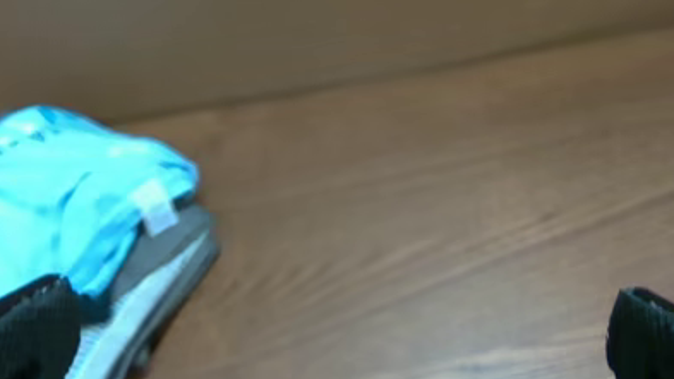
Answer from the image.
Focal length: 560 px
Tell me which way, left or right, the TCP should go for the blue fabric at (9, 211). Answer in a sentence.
Relative to the gripper, the blue fabric at (9, 211) is on the left.
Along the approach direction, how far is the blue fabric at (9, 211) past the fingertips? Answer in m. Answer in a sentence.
Moving straight along its axis, the tool tip reaches the level of the blue fabric at (9, 211) after 0.275 m.
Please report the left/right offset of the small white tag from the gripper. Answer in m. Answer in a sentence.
The lateral shift required before the jaws line up with the small white tag is 0.176 m left.
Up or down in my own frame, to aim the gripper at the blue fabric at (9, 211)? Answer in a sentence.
To aim directly at the blue fabric at (9, 211), the end effector must shift, in its own frame, down.
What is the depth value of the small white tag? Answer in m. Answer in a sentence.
Seen from the camera, the small white tag lies at a depth of 0.491 m.
